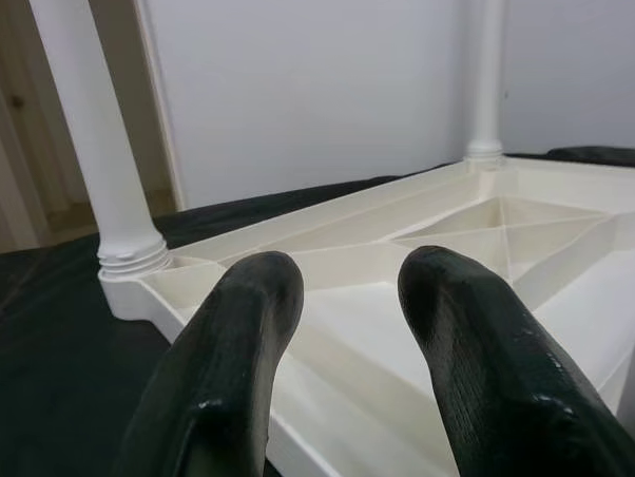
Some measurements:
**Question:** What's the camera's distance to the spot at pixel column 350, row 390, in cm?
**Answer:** 20.3 centimeters

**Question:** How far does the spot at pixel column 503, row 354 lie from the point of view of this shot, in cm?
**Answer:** 6.1 centimeters

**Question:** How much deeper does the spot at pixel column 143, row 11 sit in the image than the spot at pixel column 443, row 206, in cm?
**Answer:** 7.2 centimeters

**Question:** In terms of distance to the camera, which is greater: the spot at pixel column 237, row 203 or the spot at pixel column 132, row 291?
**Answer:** the spot at pixel column 237, row 203

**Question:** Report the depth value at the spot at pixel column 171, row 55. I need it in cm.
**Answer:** 54.1 centimeters

